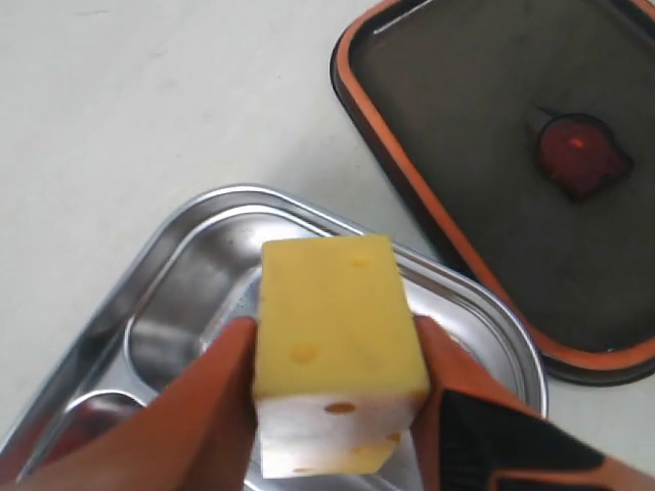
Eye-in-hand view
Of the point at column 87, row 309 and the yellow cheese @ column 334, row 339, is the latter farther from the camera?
no
